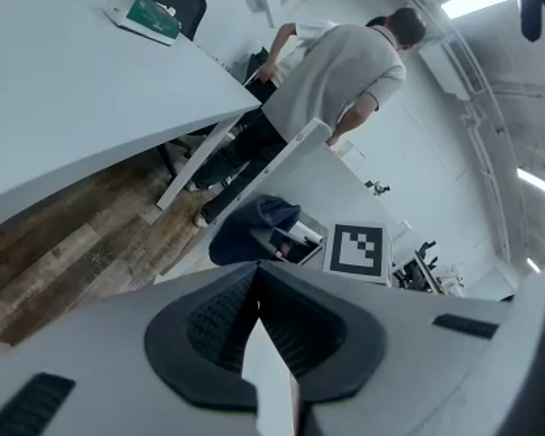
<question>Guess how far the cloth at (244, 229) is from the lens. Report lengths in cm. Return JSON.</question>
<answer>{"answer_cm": 29}</answer>
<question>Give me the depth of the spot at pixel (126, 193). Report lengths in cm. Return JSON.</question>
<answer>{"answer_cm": 83}</answer>
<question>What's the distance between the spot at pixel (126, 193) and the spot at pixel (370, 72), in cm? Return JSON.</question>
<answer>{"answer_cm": 124}</answer>
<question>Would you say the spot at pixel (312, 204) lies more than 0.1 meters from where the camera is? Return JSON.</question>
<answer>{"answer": true}</answer>
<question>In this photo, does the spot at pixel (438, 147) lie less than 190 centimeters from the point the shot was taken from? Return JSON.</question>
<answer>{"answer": false}</answer>
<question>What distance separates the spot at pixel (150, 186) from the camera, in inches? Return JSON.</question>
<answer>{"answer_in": 38}</answer>
